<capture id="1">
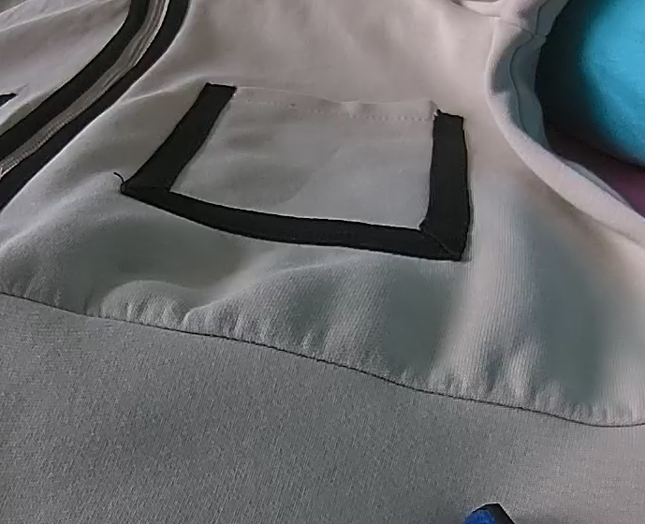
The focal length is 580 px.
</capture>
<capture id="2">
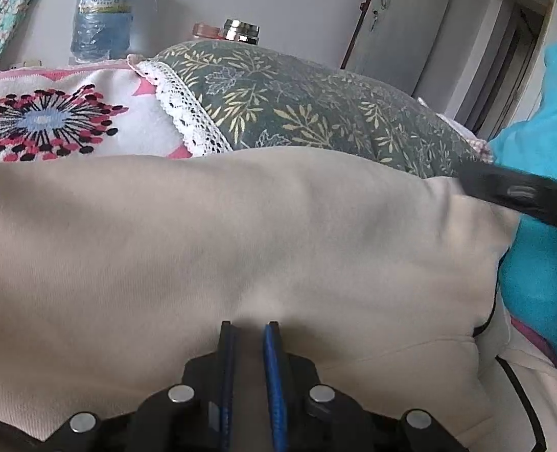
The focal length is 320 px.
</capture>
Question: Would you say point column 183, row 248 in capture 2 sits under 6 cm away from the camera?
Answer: Nope

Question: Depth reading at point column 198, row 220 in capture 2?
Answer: 11.7 cm

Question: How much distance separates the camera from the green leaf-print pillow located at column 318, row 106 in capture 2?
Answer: 22.5 cm

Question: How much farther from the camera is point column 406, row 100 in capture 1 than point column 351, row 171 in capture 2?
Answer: 9.8 cm

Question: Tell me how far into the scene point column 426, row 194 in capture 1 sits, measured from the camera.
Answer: 20.1 cm

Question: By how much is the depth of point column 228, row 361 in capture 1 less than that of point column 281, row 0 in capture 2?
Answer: 125.3 cm

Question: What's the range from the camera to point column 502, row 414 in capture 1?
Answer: 13.1 cm

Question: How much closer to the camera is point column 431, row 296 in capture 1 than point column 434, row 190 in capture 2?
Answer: 5.6 cm

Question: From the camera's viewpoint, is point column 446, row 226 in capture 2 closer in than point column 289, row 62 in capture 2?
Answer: Yep

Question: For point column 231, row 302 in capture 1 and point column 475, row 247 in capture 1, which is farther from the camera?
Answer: Point column 475, row 247 in capture 1

